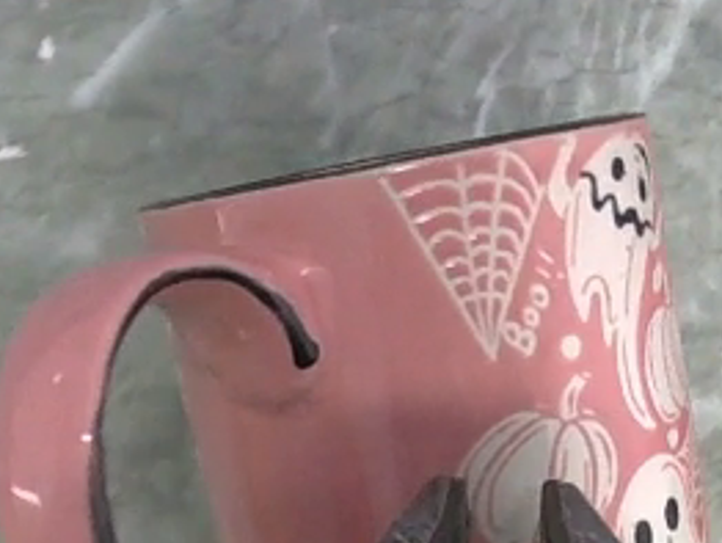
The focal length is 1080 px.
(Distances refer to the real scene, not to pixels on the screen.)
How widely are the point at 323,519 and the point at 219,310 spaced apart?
0.034 meters

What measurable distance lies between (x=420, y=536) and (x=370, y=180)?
0.162 feet

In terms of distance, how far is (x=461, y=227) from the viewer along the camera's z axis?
0.483 feet

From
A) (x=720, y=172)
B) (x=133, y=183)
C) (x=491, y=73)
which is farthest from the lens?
(x=720, y=172)

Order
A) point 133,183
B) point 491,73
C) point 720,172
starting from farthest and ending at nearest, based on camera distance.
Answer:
point 720,172 → point 491,73 → point 133,183

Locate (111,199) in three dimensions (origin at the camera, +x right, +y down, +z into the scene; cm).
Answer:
(-4.7, -1.3, 21.7)

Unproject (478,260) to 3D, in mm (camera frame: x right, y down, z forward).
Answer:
(16, -1, 148)

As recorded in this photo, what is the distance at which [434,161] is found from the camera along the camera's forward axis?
14.7 centimetres

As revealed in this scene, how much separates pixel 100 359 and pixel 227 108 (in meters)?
0.102

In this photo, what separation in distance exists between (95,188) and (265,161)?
0.034 meters

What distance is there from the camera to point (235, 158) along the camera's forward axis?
0.225 metres

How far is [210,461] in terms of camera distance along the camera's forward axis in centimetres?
16.9

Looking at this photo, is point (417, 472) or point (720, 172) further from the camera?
point (720, 172)

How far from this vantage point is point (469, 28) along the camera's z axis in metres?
0.240

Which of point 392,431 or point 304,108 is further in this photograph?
point 304,108

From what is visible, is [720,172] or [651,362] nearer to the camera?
[651,362]

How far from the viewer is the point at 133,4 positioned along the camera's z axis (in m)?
0.217

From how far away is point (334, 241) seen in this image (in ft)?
0.487

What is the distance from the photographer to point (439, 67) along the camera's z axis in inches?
9.37

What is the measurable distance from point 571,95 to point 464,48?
0.028 metres

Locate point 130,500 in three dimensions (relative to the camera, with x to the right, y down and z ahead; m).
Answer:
(-0.045, 0.046, 0.219)

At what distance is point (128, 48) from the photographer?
217mm

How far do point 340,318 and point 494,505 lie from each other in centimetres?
3.5
